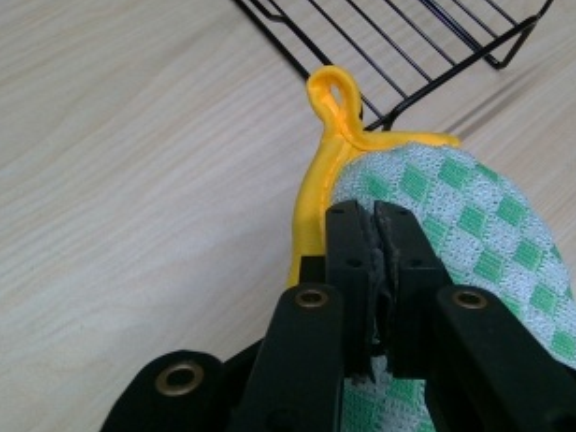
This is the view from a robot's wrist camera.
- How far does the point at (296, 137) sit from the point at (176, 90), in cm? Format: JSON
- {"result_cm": 7.6}
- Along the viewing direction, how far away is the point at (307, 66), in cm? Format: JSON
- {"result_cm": 24.8}
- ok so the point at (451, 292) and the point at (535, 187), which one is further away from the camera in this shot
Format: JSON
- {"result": "point at (535, 187)"}
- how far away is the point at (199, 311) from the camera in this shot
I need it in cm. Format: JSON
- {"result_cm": 20.1}
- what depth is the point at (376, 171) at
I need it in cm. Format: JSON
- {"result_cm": 13.4}
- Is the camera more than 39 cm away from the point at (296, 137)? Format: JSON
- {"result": false}
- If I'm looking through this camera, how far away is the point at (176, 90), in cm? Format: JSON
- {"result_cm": 24.5}
